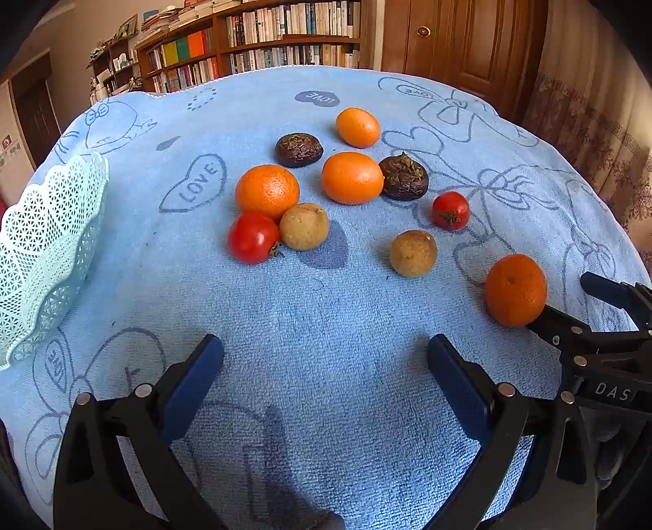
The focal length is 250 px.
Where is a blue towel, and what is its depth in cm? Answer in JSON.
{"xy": [324, 409], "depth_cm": 9.4}
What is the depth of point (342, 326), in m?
0.118
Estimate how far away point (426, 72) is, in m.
0.944
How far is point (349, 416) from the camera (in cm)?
9.2
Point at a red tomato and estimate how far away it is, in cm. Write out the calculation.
Pixel: (254, 234)
Opposite edges: (240, 261), (264, 215)
Size in pixels = √((264 - 240)² + (261 - 215)²) = 52 px
Physical size ≈ 2.7 cm
Distance = focal length · physical size / size in pixels = 250 · 2.7 / 52 = 13.0 cm
